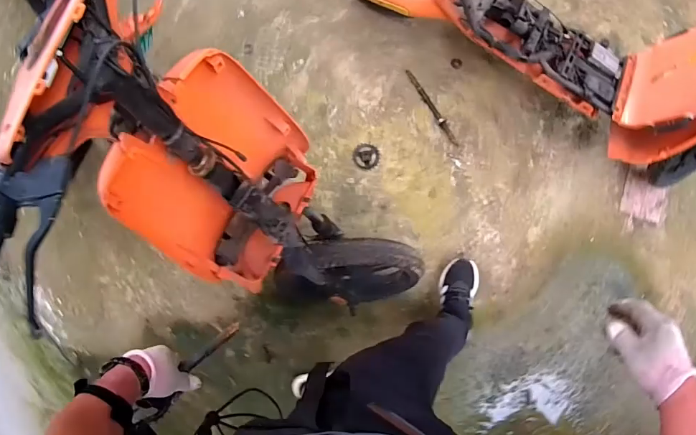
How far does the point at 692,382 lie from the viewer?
1.055ft

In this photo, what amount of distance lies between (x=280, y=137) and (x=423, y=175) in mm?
665

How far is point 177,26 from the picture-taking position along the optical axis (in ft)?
4.712

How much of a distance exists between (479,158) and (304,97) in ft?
1.910

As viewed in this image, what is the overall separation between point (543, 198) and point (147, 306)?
135.4 cm

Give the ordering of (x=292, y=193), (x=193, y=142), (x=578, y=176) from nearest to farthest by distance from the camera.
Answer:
(x=193, y=142) < (x=292, y=193) < (x=578, y=176)

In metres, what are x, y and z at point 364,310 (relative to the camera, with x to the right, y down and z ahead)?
(0.045, 0.285, 1.335)

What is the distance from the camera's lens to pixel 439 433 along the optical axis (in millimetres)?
568

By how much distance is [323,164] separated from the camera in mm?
1358

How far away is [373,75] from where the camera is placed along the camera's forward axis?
4.409ft

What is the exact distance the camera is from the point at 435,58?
1.309 metres

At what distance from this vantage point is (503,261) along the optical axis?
1.250 metres

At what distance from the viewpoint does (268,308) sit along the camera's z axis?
1.338m

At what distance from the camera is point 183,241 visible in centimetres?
66.6

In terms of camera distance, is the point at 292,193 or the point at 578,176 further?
the point at 578,176

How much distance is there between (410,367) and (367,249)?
33.4 centimetres

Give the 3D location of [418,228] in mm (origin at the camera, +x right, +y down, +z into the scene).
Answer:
(210, 34, 1299)

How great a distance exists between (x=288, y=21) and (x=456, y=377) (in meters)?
1.278

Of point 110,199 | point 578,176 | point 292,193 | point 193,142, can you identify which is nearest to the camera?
point 110,199

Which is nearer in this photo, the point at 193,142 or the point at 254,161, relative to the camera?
the point at 193,142

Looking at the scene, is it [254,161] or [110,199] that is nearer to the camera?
[110,199]

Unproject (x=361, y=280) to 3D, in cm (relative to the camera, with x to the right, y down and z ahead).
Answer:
(3.4, 16.3, 115.0)

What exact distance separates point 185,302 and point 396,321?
0.694 metres
